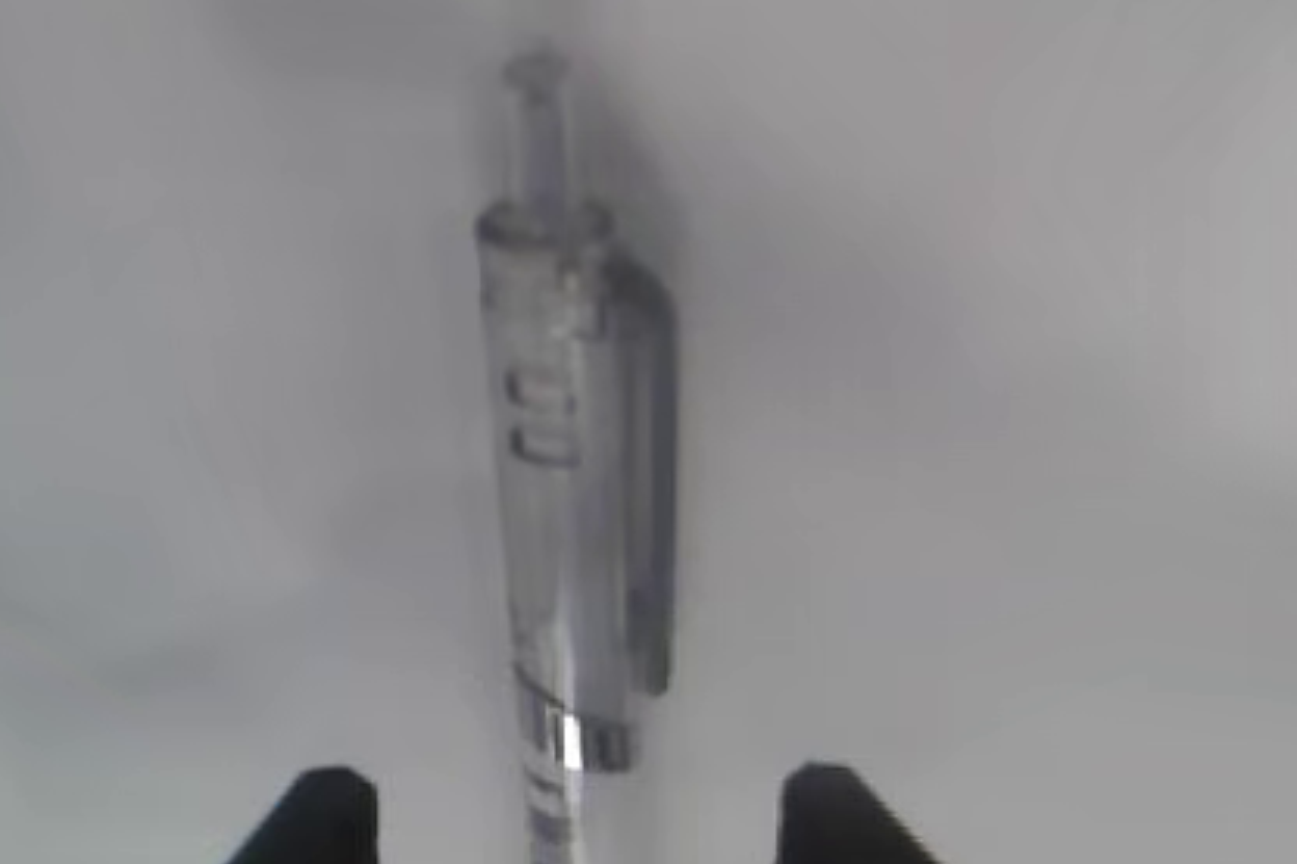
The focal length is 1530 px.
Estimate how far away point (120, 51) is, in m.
0.113
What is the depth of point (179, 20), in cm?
11.2
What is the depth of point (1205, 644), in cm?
14.9
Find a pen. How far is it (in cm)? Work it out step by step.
Position in the image: (581, 812)
Endpoints: (513, 667), (672, 654)
Apparent span = √((672 - 513)² + (667 - 654)²) = 160 px
True span ≈ 1.4 cm
Distance = focal length · true span / apparent span = 1530 · 1.4 / 160 = 13.4 cm
